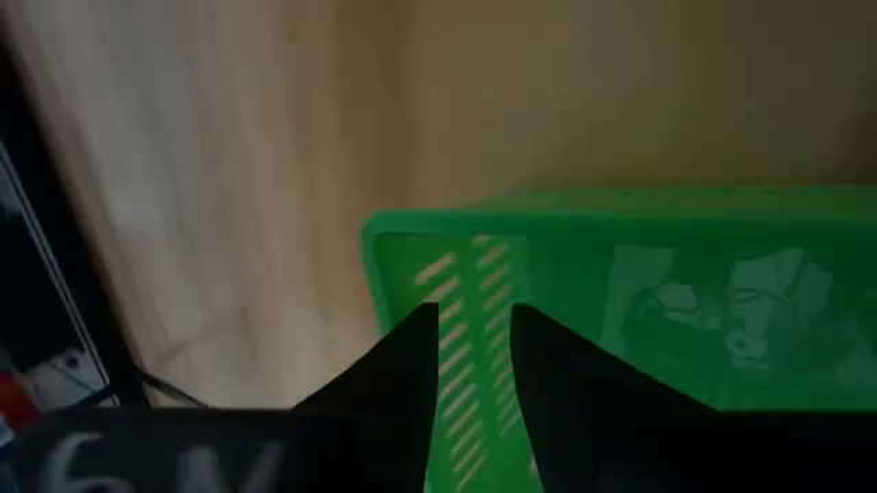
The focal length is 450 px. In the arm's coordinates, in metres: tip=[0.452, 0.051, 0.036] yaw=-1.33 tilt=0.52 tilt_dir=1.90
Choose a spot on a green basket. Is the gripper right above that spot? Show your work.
Green basket: pixel (710, 280)
Where the gripper would land: (522, 283)
Offset right in the picture ≈ 0.047 m
Offset up in the picture ≈ 0.010 m
Picture right, in the arm's axes = (cos(yaw), sin(yaw)) = (cos(-1.33), sin(-1.33)) = (0.238, -0.971)
Picture up, in the arm's axes = (-sin(yaw), cos(yaw)) = (0.971, 0.238)
Move = offset right * picture right + offset up * picture up = 0.047 * (0.238, -0.971) + 0.010 * (0.971, 0.238) = (0.021, -0.043) m
Target = tip + move = (0.452, 0.051) + (0.021, -0.043) = (0.473, 0.008) m
Distance to move = sqrt(0.021^2 + (-0.043)^2) = 0.048 m
Lined up (within 0.02 m)? 0.048 >= 0.02, so no
